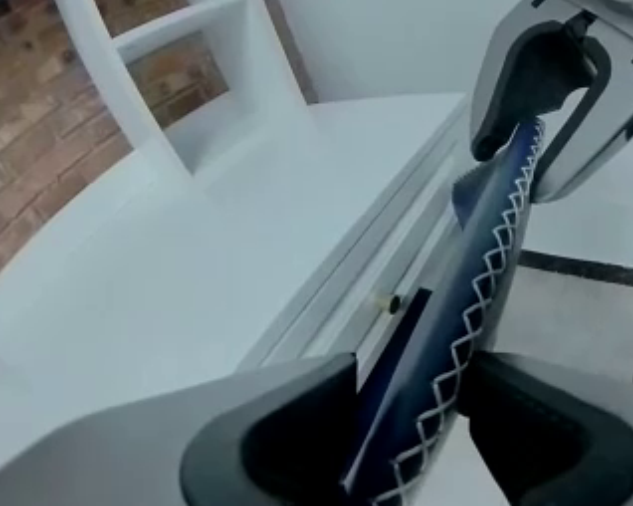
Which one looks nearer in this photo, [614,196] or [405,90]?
[614,196]

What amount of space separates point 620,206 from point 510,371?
86.1 cm

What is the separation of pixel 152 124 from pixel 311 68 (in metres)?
0.695

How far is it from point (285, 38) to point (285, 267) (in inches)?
36.44

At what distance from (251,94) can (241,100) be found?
0.049m

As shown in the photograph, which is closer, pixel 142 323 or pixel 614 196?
pixel 142 323

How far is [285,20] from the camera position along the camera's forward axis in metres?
0.840

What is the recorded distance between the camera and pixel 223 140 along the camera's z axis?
605 mm

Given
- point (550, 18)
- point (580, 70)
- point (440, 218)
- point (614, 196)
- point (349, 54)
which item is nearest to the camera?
point (550, 18)

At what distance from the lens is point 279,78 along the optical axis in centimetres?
58.1

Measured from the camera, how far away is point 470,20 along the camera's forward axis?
0.491m

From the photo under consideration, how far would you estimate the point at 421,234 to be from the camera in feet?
1.177

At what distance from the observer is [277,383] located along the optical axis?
90mm

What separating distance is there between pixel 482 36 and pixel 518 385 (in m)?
0.750

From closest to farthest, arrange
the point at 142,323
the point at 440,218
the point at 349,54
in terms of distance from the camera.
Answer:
the point at 142,323 < the point at 440,218 < the point at 349,54

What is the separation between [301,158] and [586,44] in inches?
14.32

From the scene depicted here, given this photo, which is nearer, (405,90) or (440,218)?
(440,218)

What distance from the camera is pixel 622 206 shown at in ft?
1.687

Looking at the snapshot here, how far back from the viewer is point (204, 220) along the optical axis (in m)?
0.399

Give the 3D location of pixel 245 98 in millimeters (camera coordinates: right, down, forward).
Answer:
(-188, -366, 694)

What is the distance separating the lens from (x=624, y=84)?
0.072 m

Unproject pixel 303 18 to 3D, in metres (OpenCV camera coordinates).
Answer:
(-0.084, -0.722, 0.797)

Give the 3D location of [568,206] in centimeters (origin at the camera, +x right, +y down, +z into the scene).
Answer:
(69.8, -11.8, 63.8)
